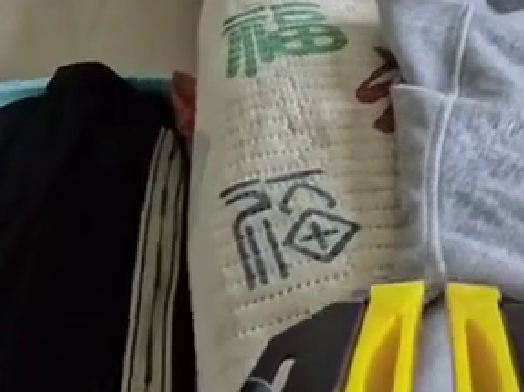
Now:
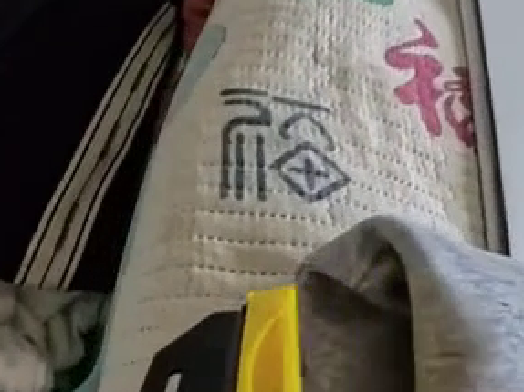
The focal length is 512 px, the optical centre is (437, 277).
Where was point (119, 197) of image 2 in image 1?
[182, 316]
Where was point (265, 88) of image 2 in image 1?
[256, 175]
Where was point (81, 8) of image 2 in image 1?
[86, 165]
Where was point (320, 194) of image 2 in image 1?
[335, 250]
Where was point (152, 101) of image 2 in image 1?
[182, 218]
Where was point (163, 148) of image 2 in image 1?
[192, 264]
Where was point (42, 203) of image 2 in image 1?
[121, 345]
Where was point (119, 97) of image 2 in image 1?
[153, 226]
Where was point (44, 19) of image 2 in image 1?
[58, 188]
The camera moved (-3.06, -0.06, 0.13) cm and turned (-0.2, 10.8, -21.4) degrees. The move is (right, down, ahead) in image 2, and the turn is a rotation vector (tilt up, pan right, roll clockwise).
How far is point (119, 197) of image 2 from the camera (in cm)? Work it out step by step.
Match in image 1: (182, 316)
Lens distortion: too large to triangulate
Estimated depth ≈ 37.9 cm
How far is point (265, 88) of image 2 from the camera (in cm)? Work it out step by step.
Match in image 1: (256, 175)
Lens distortion: too large to triangulate
Estimated depth ≈ 24.6 cm
